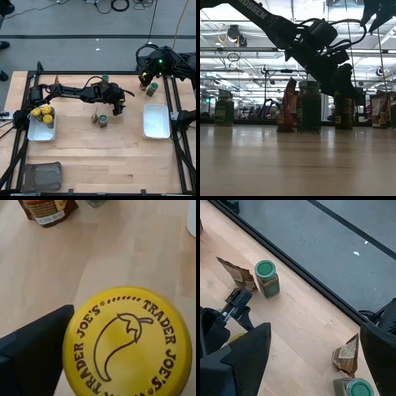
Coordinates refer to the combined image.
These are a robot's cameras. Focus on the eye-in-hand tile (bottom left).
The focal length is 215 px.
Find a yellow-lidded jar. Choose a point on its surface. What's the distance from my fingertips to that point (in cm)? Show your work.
Where the fingertips would meet: pixel (144, 318), depth ≈ 11.0 cm
Yellow-lidded jar: pixel (127, 341), depth ≈ 7.4 cm
Ahead = object depth - fingertip depth = 7.4 - 11.0 = -3.6 cm
Right of the fingertips ≈ -0.9 cm
Down from the fingertips ≈ 0.2 cm
Total distance = √(ahead² + right² + down²) = √((-3.6)² + (-0.9)² + 0.2²) = 3.7 cm
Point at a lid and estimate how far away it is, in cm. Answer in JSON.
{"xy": [108, 311], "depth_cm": 8.0}
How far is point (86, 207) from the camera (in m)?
0.27
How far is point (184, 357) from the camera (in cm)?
7.0
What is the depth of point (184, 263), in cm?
21.5
